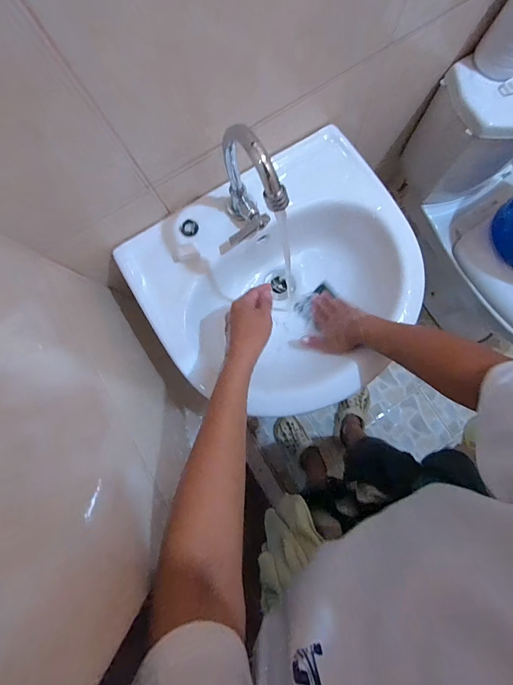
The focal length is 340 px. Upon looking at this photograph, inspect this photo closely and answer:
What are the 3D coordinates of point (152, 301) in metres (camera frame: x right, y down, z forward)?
(-0.156, -0.066, 0.520)

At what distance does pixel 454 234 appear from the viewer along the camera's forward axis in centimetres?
88.2

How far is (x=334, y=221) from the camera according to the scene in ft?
1.92

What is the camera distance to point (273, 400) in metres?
0.54

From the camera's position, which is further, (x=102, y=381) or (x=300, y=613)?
(x=102, y=381)

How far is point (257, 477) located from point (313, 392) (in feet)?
2.62

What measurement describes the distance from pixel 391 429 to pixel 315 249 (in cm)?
89.0

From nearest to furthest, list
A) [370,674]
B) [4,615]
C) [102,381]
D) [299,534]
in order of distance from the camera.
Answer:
[4,615] → [370,674] → [102,381] → [299,534]

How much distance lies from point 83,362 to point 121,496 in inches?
6.28

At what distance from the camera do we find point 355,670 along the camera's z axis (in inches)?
9.48

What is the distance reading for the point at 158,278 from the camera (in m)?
0.52

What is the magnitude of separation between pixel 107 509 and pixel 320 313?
431 millimetres

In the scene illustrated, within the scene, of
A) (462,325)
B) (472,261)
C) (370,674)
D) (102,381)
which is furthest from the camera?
(462,325)

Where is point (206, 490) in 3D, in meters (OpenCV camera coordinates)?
(-0.045, 0.133, 0.342)

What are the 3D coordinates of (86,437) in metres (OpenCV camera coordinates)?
(-0.160, 0.086, 0.348)

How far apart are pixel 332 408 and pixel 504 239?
0.76 metres

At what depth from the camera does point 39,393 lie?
0.33 meters

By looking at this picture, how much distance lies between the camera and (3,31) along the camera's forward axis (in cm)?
28.2

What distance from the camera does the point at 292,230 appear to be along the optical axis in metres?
0.62

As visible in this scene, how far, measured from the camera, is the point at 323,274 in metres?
0.64

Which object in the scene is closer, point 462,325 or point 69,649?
point 69,649

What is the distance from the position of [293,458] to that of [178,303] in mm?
862

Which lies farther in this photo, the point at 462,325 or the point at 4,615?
the point at 462,325
